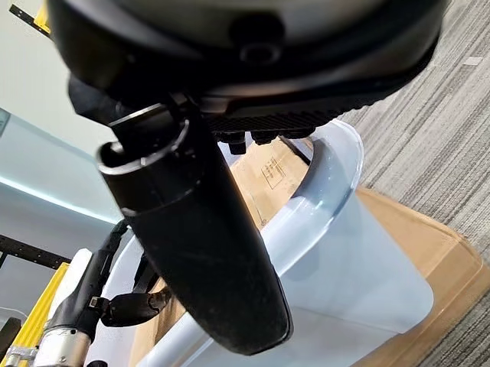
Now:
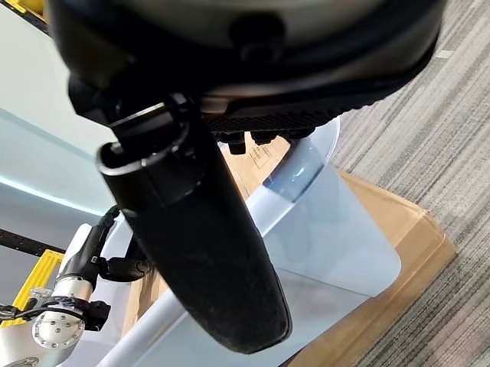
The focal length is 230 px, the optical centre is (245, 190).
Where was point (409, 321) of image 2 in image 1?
[442, 356]
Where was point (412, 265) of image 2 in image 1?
[445, 296]
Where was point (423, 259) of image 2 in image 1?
[458, 288]
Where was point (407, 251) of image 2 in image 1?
[440, 281]
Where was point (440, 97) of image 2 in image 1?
[470, 106]
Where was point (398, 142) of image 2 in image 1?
[424, 154]
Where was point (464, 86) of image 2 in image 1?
out of view
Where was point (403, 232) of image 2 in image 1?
[435, 260]
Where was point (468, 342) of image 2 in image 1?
out of view
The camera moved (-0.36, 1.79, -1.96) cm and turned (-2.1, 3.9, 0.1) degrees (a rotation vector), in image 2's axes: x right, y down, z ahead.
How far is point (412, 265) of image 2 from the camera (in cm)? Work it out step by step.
In image 1: (445, 296)
Lens distortion: small
Without the rotation = (445, 296) rotated by (2.1, -3.9, -0.1) degrees = (416, 280)
Disparity in y = 280 - 265 = 15 px
Pixels from centre = 280 - 190 = 90 px
Depth = (focal length * move down - pixels from centre * move ahead) / disparity = (230 * 1.79 - 90 * (-1.96)) / 15 = (411.7 - (-176.4)) / 15 = 588.1 / 15 = 39.2 cm
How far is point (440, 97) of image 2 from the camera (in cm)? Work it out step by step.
In image 1: (470, 106)
Lens distortion: small
Without the rotation = (470, 106) rotated by (2.1, -3.9, -0.1) degrees = (444, 101)
Disparity in x = 444 - 440 = 4 px, too small to triangulate
Depth by eye ≈ 59.8 cm
